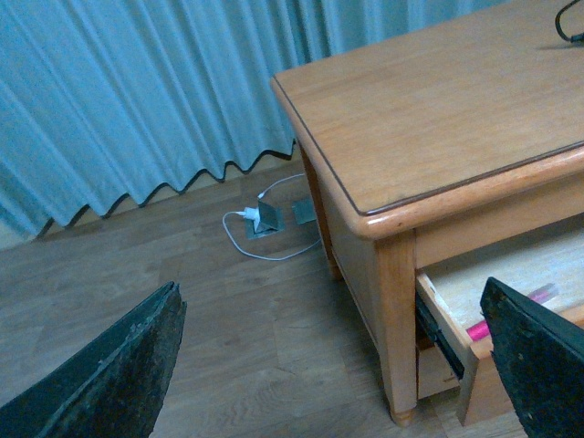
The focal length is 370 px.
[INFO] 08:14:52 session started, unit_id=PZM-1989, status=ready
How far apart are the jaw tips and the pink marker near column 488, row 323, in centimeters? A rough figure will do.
4 centimetres
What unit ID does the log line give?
The log line gives the unit ID PZM-1989.
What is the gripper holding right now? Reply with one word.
Nothing
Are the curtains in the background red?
No, the curtains are light blue.
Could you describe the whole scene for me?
A wooden desk or table with a brown top stands on a grey wood-look floor, with an open drawer containing something pink. Light blue curtains hang in the background, and a white cable lies on the floor near a small dark object. Two dark gripper fingers reach in from the lower corners of the view.
